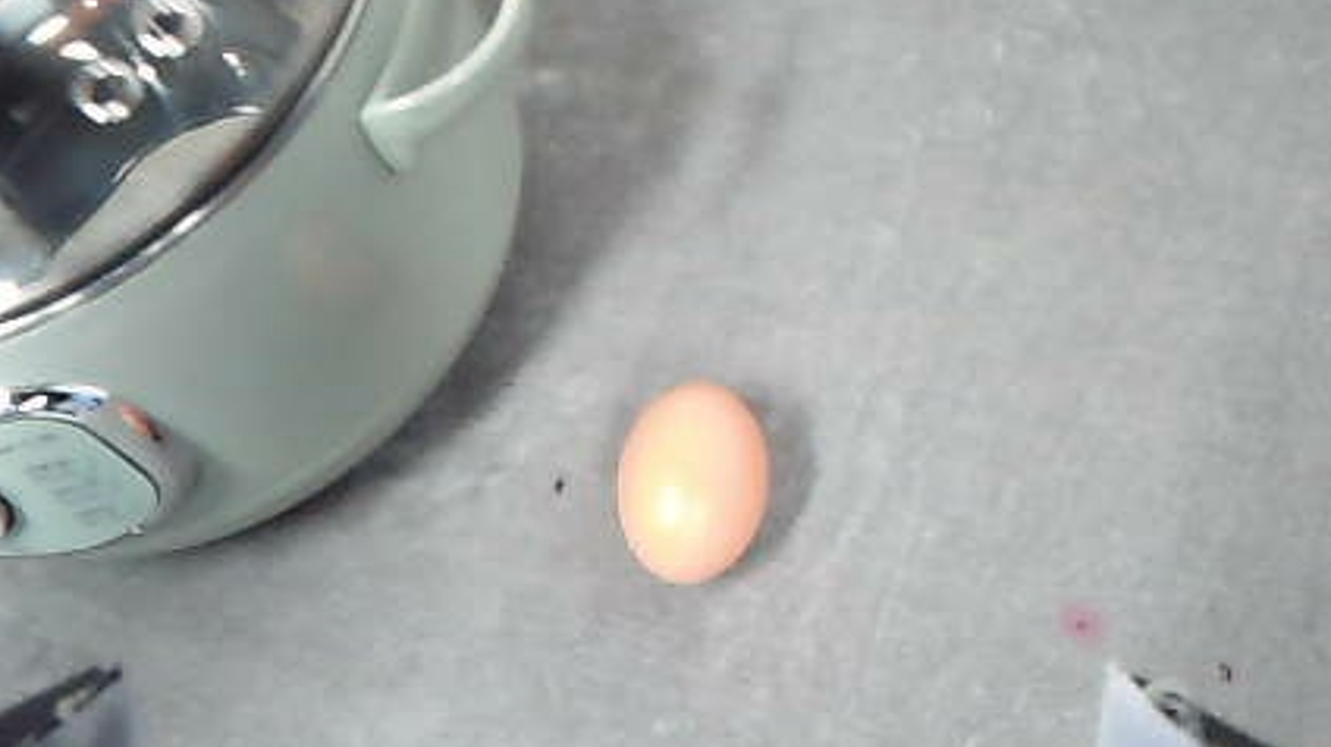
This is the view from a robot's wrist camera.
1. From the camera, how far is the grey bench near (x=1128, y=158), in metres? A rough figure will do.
about 0.44 metres
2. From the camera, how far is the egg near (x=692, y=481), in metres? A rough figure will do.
about 0.38 metres
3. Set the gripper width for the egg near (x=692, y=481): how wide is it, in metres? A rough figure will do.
about 0.04 metres
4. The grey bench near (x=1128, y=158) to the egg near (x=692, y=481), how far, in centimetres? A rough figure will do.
about 18 centimetres
